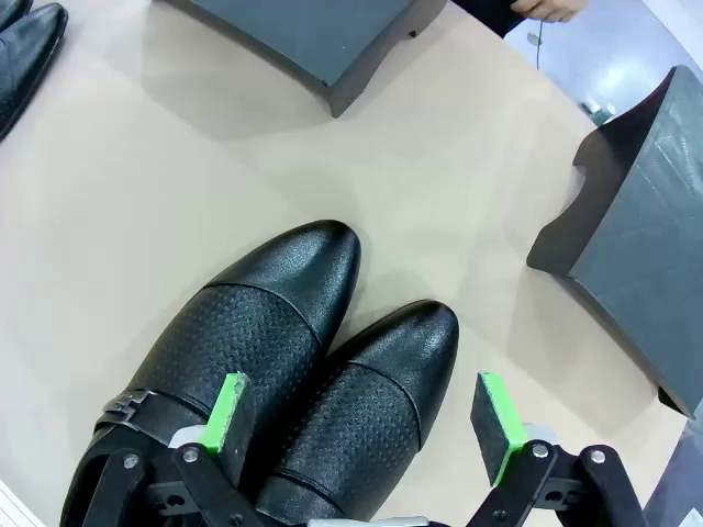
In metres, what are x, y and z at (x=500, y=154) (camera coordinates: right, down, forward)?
(0.120, -0.096, 0.300)

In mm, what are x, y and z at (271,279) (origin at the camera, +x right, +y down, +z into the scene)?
(-45, 4, 219)

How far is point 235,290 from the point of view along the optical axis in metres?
0.217

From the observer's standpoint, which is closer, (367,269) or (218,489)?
(218,489)

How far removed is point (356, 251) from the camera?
9.62 inches

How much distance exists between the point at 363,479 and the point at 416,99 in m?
0.270

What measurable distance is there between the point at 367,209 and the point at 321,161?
0.154 ft

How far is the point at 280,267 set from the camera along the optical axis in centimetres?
22.2

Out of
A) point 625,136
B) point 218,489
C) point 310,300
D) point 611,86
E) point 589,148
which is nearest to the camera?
point 218,489

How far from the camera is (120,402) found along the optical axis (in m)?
0.168

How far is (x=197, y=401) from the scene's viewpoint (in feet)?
0.566

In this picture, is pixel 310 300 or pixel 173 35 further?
pixel 173 35

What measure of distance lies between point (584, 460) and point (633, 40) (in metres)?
2.210

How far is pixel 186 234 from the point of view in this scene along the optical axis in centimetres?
25.1

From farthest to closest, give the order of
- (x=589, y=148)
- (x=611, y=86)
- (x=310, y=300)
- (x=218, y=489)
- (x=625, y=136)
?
(x=611, y=86) > (x=589, y=148) > (x=625, y=136) > (x=310, y=300) > (x=218, y=489)

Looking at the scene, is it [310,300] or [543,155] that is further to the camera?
[543,155]

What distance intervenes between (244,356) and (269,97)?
0.191 metres

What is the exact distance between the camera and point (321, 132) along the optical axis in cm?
27.6

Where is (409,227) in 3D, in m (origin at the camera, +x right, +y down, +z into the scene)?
(0.040, -0.031, 0.277)

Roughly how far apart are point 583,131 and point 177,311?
0.383m

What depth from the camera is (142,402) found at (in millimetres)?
166

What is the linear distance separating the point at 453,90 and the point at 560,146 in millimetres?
111

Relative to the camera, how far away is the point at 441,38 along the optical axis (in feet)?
1.011
